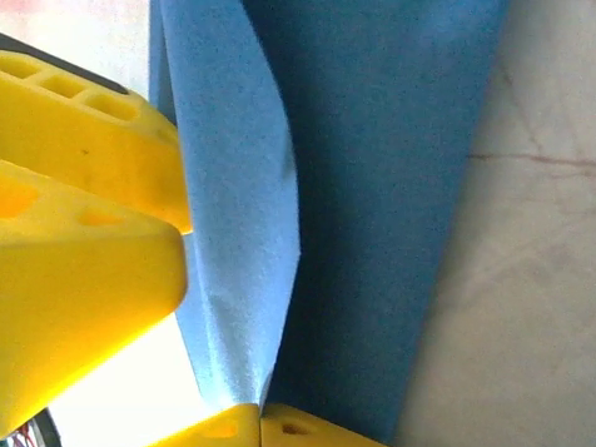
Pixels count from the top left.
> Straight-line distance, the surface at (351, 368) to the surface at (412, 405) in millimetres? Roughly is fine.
11
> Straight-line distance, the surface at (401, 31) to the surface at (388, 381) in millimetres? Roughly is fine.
51
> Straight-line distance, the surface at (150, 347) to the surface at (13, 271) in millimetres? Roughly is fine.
107
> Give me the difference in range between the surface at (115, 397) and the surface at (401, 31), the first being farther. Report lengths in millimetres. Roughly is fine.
138
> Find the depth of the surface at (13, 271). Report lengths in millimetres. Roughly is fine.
60
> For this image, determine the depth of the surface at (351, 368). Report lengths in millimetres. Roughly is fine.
83
